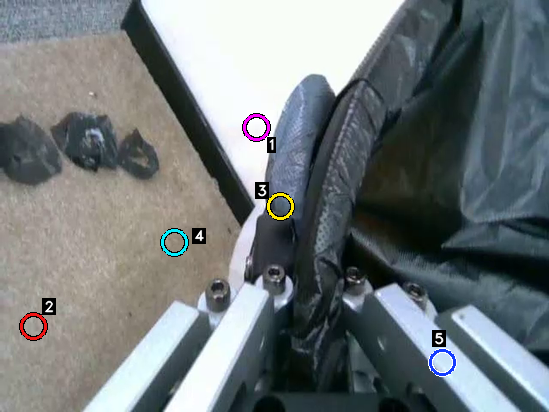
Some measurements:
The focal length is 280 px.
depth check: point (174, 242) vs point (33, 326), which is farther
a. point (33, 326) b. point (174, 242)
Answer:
b
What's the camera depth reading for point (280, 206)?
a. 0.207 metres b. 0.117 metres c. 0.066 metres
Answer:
b
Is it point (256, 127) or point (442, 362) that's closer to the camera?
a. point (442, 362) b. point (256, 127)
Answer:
a
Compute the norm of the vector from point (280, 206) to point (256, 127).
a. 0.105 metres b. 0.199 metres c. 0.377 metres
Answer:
c
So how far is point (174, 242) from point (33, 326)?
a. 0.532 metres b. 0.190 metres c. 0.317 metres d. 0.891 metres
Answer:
b
